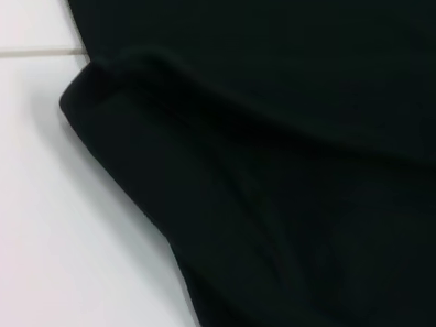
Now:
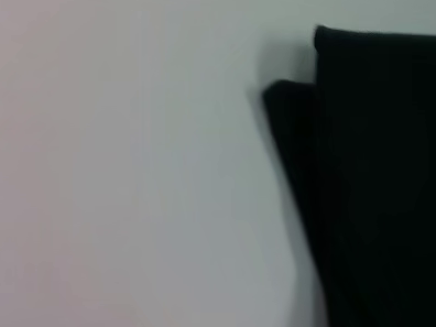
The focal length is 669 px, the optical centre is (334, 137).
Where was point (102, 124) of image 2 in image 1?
out of view
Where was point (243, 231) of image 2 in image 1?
out of view
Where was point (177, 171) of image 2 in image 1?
out of view
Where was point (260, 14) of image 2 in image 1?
[56, 120]
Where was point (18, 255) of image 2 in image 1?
out of view
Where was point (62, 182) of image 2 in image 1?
out of view
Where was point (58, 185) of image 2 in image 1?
out of view
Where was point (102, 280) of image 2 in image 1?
out of view
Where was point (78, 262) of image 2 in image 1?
out of view
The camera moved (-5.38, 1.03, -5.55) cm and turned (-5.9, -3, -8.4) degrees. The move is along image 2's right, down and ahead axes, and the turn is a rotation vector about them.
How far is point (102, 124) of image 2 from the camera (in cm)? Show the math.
Same point in image 1: out of view, so can't triangulate
Depth ≈ 25.4 cm
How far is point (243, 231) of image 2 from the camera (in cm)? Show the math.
Same point in image 1: out of view, so can't triangulate
Depth ≈ 24.8 cm
